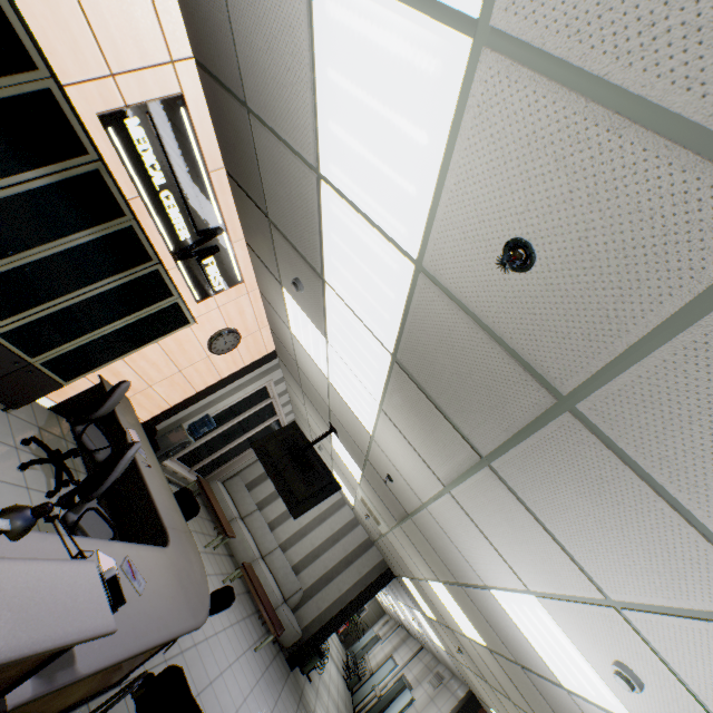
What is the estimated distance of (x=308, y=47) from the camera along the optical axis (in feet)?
5.93

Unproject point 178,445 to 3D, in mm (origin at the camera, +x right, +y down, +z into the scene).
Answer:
(-3398, 1693, 6816)

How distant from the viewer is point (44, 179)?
268cm

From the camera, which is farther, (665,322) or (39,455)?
(39,455)

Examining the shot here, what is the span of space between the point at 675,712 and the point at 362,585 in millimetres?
8762

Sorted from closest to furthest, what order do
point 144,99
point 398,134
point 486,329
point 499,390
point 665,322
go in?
1. point 665,322
2. point 398,134
3. point 486,329
4. point 499,390
5. point 144,99

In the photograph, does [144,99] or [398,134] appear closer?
[398,134]

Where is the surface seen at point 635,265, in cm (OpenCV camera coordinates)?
(85, -28, 108)

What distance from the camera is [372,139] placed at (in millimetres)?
1758

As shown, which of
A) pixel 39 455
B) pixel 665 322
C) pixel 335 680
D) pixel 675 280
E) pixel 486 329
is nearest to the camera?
pixel 675 280

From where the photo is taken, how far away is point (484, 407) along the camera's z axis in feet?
6.98

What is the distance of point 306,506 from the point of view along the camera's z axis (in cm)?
538

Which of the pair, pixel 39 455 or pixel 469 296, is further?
pixel 39 455

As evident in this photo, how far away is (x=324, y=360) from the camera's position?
457cm

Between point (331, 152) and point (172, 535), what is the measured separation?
428 cm

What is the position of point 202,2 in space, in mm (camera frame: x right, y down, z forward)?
(-1076, -2467, 2486)

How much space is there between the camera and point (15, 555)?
1.88 m

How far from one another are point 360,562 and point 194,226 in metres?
9.46

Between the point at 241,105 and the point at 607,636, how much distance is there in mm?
4572

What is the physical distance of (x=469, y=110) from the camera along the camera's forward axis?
4.16 ft

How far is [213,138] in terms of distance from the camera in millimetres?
3709

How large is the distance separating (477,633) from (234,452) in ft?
24.4

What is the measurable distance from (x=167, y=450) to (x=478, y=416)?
6.41 metres
